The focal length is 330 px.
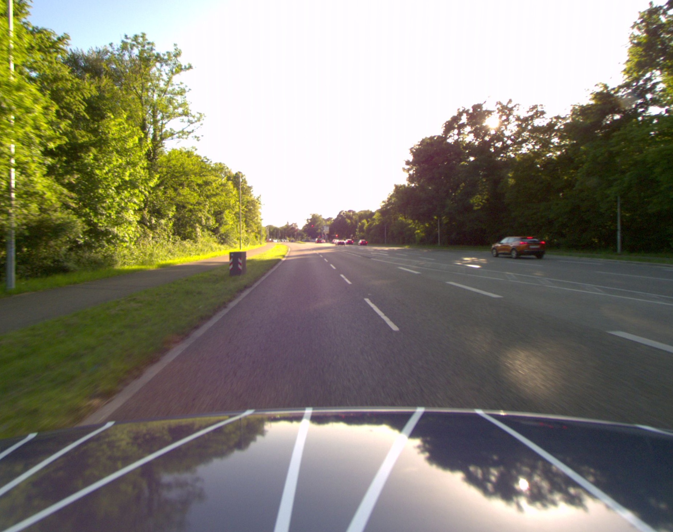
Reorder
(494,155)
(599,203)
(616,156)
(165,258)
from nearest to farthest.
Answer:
(165,258)
(616,156)
(599,203)
(494,155)

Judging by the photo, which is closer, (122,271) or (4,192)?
(4,192)

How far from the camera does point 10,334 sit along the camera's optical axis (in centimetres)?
567

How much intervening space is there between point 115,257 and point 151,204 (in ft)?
25.3

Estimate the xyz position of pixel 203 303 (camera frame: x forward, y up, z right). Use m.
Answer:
(8.69, -0.99, -3.61)

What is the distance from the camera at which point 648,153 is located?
19.1m

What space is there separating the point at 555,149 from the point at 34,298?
122ft

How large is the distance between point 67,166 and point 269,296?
11.5 m

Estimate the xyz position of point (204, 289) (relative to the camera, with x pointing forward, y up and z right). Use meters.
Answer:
(10.91, -0.80, -4.54)

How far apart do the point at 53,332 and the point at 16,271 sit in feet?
20.0

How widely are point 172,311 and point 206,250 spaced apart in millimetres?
21773

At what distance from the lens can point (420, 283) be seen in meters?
12.3

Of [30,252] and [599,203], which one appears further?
[599,203]

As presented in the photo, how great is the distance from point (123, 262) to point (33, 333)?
36.4 feet

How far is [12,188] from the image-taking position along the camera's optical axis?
26.7ft

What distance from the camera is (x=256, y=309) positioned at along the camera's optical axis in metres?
8.12

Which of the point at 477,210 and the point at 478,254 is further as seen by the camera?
the point at 477,210

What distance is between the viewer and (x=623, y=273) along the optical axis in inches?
579

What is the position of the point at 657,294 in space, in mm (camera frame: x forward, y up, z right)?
(9819, -719, 8609)

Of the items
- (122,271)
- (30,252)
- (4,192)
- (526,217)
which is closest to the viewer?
(4,192)

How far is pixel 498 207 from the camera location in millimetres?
43142

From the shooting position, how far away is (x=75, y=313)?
738cm

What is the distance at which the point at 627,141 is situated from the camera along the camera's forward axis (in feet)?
76.4
